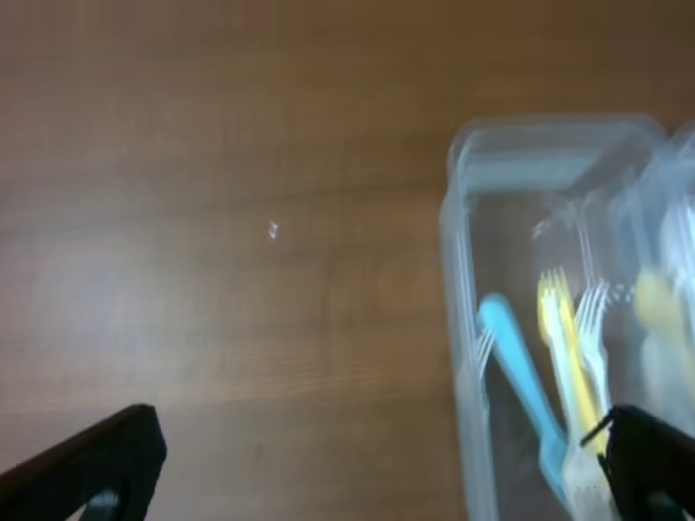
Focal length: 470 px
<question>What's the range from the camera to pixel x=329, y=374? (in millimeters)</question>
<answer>about 347 mm</answer>
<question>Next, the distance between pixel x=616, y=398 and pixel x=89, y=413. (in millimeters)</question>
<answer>about 385 mm</answer>
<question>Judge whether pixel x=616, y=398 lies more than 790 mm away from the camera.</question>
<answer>no</answer>
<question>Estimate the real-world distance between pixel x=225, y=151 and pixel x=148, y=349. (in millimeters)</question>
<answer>about 163 mm</answer>
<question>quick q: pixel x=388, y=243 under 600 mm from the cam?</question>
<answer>yes</answer>
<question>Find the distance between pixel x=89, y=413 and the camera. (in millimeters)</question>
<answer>about 351 mm</answer>
